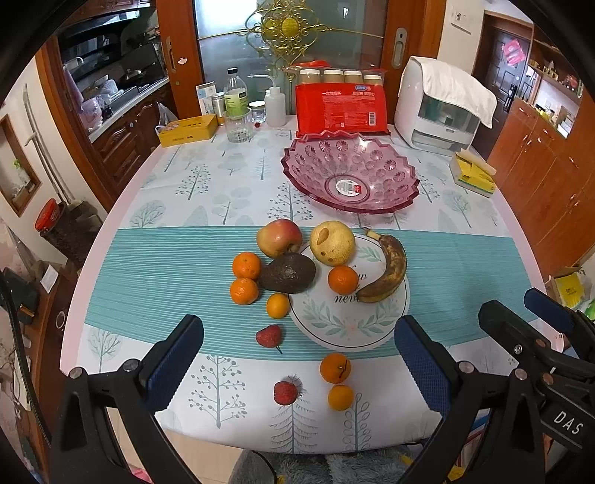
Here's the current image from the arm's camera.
**So how far away from us is the yellow box at <199, 128> in this picture? [inches]**
It's about 22.5 in away.

**What's the actual width across the dark avocado? [inches]**
The dark avocado: about 2.9 in.

**Which sits in front relative to the camera, the red package at <352, 108> or the brown-spotted banana?**
That would be the brown-spotted banana.

